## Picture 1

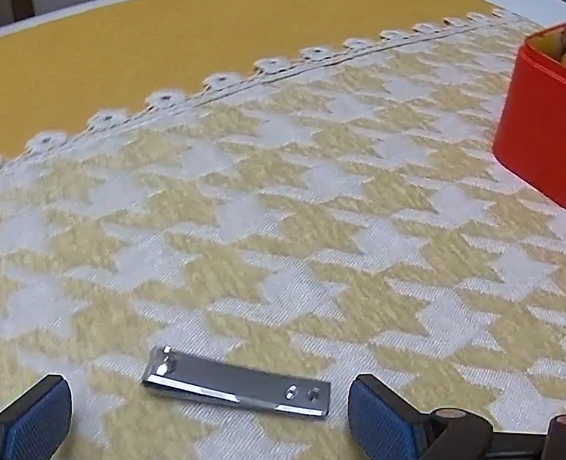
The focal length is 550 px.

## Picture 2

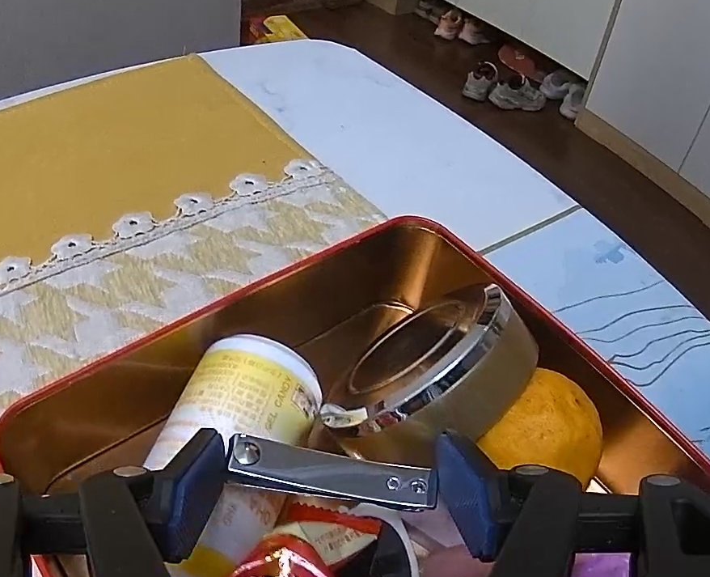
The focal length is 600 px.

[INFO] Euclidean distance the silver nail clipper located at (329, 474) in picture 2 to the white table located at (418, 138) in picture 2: 0.290 meters
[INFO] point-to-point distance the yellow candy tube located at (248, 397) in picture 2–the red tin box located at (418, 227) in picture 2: 0.096 meters
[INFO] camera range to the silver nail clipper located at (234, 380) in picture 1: 0.163 meters
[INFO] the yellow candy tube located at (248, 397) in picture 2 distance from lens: 0.179 meters
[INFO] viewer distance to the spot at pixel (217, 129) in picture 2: 0.364 meters
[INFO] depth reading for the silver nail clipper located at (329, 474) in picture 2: 0.143 meters
